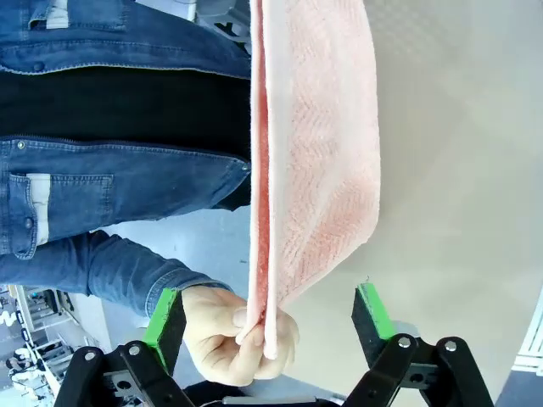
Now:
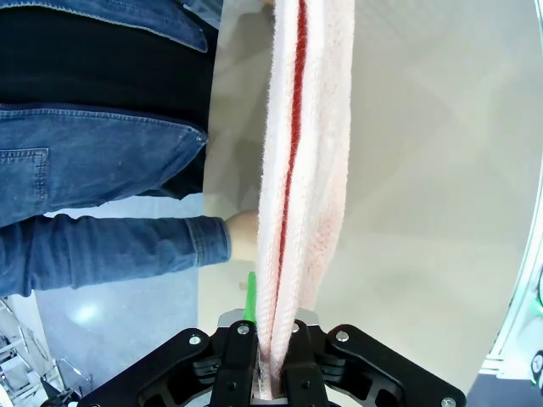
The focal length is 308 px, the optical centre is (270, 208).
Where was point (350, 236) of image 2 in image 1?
[384, 235]
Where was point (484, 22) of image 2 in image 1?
[491, 24]
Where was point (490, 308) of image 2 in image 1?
[519, 301]
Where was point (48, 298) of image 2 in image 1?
[115, 309]
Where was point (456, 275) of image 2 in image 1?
[484, 270]
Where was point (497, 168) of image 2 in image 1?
[516, 164]
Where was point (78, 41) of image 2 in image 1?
[138, 84]
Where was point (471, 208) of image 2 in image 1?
[493, 204]
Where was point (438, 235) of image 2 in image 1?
[464, 231]
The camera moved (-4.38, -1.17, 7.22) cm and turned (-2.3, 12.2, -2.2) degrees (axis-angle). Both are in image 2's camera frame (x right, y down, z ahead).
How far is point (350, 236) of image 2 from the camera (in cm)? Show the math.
Same point in image 1: (384, 235)
Lens distortion: too large to triangulate
Estimated depth ≈ 49.4 cm
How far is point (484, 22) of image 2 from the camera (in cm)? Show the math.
Same point in image 1: (491, 24)
Lens distortion: too large to triangulate
Estimated depth ≈ 35.5 cm
